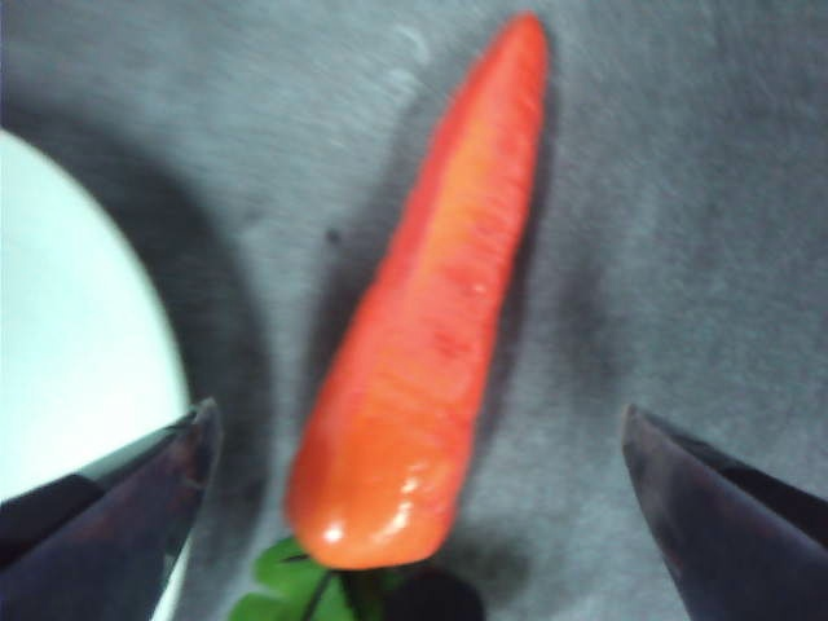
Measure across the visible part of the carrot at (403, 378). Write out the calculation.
Physical size ~ 13.3 cm
Edges: (352, 568), (495, 38)
Apparent size = sqrt((495 - 352)**2 + (568 - 38)**2) = 549 px
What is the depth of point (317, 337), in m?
0.16
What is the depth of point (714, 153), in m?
0.15
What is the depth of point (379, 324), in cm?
13.2
